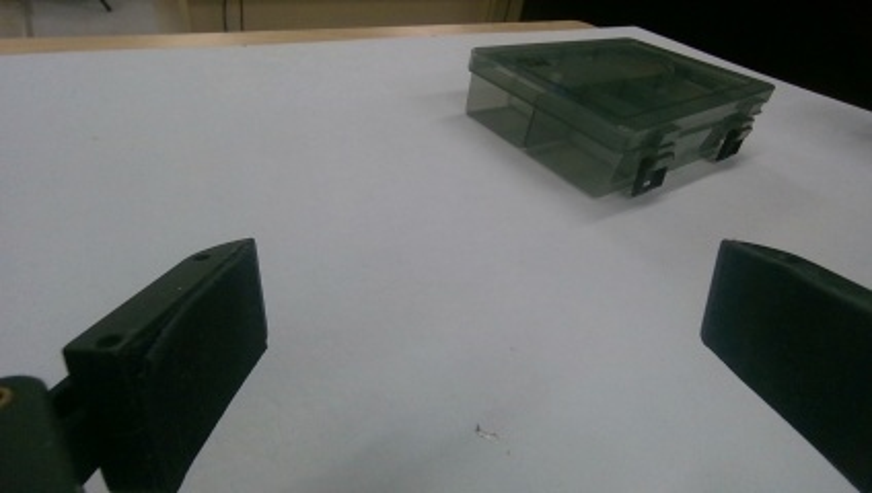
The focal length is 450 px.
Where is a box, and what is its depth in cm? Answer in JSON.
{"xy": [618, 109], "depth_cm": 27.2}
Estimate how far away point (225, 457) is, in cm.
12.6
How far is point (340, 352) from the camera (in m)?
0.159
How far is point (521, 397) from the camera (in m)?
0.157
